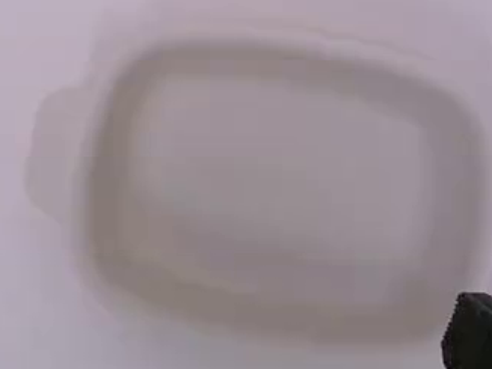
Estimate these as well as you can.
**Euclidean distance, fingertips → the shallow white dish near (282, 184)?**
Something like 22.3 cm.

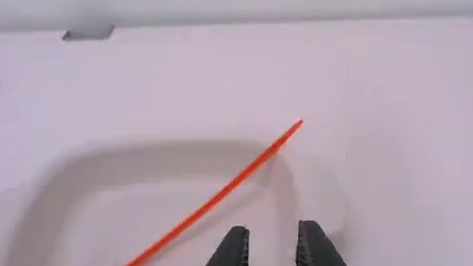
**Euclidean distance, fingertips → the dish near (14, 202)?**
Something like 23.9 cm.

